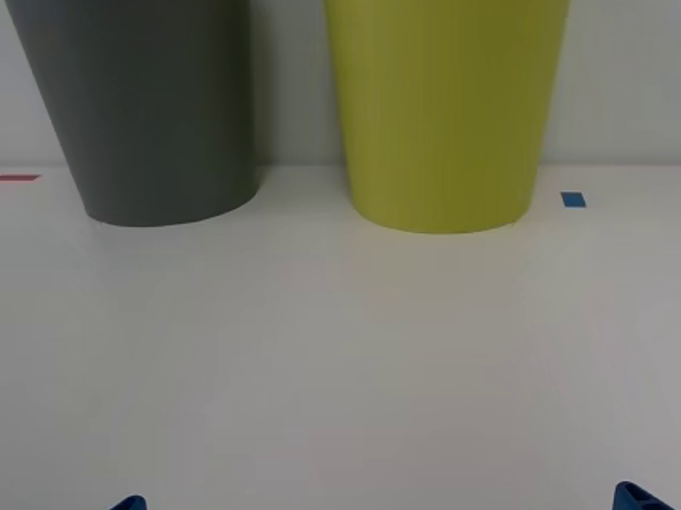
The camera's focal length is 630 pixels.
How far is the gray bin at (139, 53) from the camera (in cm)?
47.6
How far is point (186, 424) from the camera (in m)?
0.307
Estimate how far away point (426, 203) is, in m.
0.483
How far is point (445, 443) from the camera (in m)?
0.291
